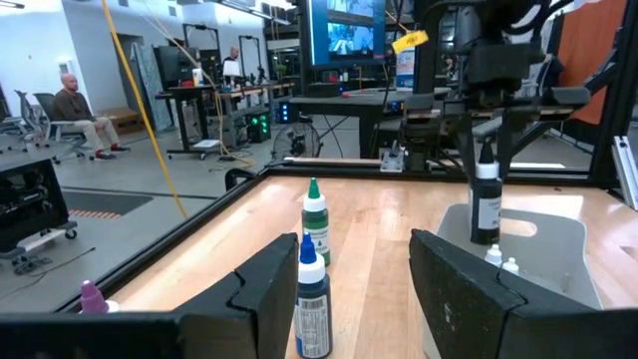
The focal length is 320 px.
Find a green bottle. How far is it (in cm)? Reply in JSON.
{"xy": [315, 209], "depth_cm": 40.7}
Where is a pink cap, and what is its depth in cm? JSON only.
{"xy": [94, 303], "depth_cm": 22.5}
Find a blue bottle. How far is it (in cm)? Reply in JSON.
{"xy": [313, 308], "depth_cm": 27.7}
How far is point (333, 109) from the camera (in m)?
1.262
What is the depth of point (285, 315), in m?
0.084
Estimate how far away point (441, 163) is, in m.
0.746
